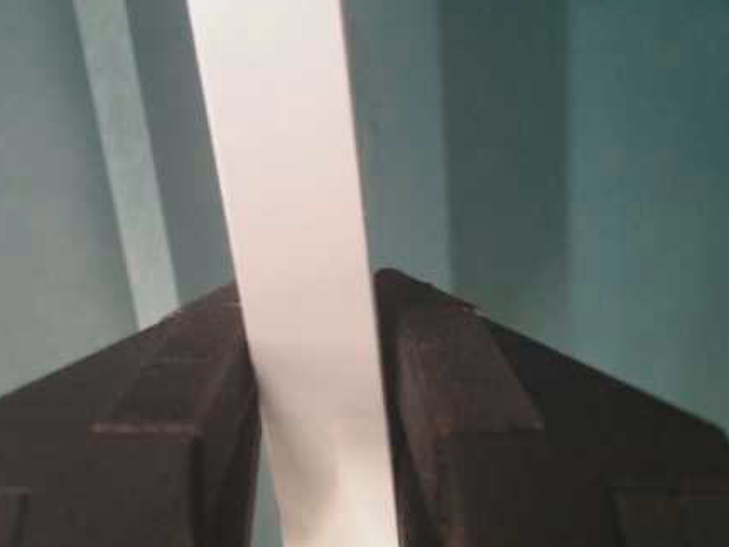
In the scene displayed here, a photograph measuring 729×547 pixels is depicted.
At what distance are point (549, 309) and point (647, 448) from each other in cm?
21.2

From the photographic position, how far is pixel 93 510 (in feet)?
0.254

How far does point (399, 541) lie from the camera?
137 millimetres

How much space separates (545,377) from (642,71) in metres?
0.183

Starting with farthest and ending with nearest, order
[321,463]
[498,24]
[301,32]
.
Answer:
[498,24] → [321,463] → [301,32]

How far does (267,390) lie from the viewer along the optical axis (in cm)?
12.7

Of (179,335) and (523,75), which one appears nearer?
(179,335)

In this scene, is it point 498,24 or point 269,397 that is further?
point 498,24

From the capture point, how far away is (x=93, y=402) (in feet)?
0.315

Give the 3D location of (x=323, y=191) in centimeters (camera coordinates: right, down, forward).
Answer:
(-0.4, -0.9, 11.7)

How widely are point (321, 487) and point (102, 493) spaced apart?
0.056 m

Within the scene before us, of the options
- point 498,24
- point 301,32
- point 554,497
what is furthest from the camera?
point 498,24

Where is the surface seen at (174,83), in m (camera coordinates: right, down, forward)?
(-0.046, -0.046, 0.265)

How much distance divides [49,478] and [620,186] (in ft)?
0.737

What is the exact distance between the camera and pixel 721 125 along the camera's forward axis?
0.910 feet

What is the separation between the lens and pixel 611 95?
0.897 feet

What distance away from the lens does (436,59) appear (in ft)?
0.875

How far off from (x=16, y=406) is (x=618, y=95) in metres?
0.209

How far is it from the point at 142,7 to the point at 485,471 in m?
0.199

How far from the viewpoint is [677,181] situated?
0.932ft

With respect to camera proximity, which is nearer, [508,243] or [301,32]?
[301,32]

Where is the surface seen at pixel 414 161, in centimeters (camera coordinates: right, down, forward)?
(1.3, -2.8, 27.8)

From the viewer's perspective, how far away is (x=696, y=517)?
0.078 m
